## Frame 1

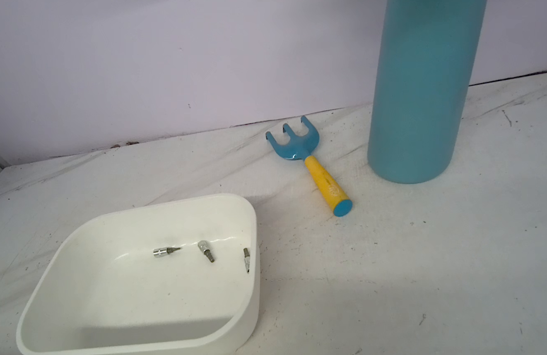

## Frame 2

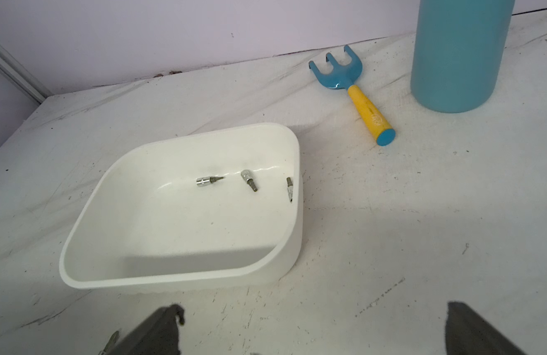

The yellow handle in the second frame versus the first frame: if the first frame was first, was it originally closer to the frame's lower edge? Yes.
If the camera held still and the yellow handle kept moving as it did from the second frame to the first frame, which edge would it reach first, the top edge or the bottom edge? The bottom edge.
